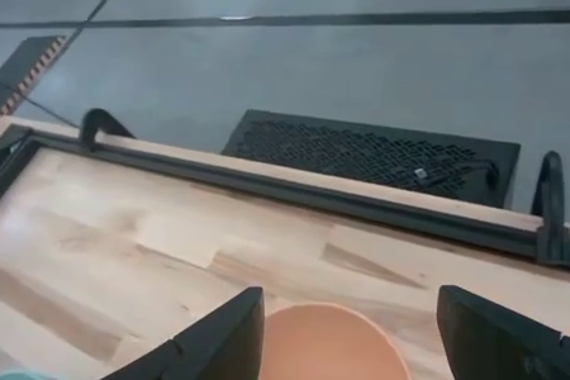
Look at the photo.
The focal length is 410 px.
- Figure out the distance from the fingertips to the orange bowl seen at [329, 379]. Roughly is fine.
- about 0.25 meters
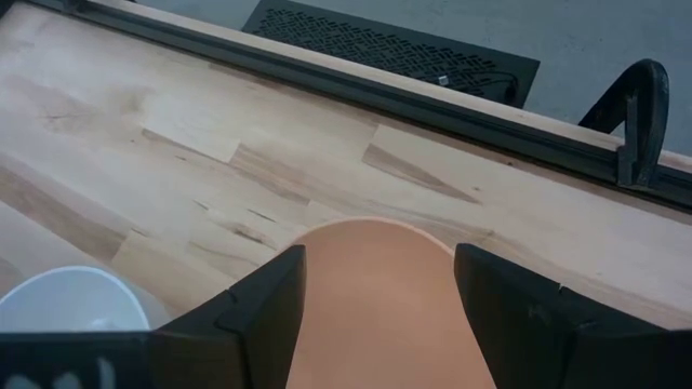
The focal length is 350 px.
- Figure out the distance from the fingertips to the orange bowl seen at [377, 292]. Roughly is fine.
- about 0.15 meters
